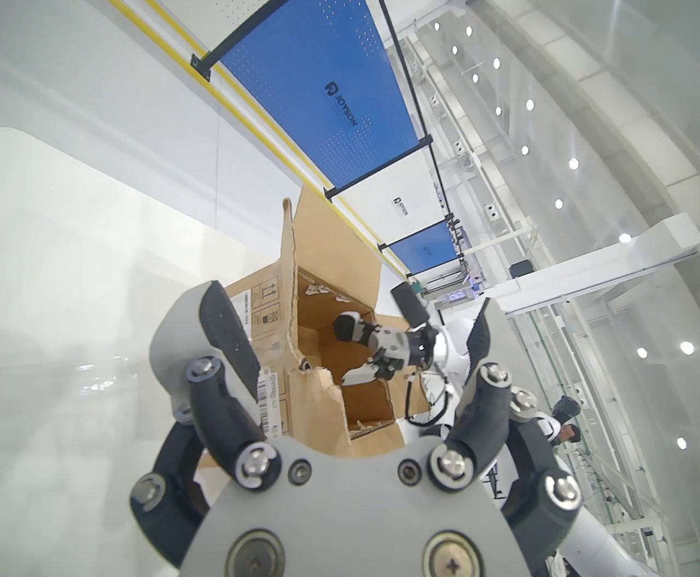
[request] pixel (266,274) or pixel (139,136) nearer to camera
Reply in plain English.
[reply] Pixel (266,274), I think.
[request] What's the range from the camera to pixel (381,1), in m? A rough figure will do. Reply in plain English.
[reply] Depth: 1.4 m.
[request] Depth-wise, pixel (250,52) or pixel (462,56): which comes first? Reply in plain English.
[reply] Pretty sure it's pixel (250,52).
